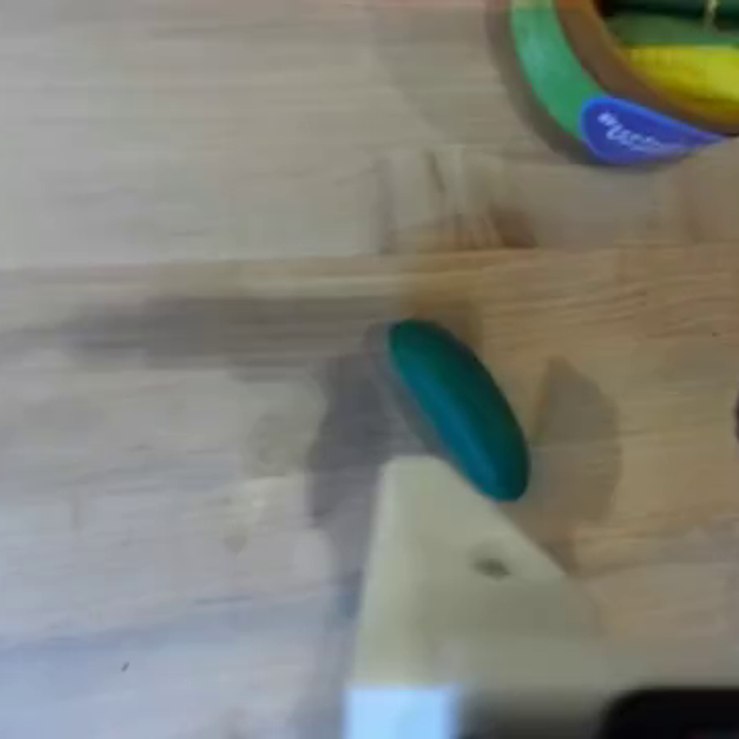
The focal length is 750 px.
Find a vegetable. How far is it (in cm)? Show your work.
Location: (458, 407)
Endpoints: (409, 322), (521, 494)
Size in the image = sqrt((521 - 409)**2 + (494 - 322)**2) = 205 px
True size ~ 8.8 cm
Distance = focal length * true size / size in the image = 750 * 8.8 / 205 = 32.2 cm
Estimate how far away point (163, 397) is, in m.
0.307
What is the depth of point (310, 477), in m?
0.323
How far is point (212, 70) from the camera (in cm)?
31.3
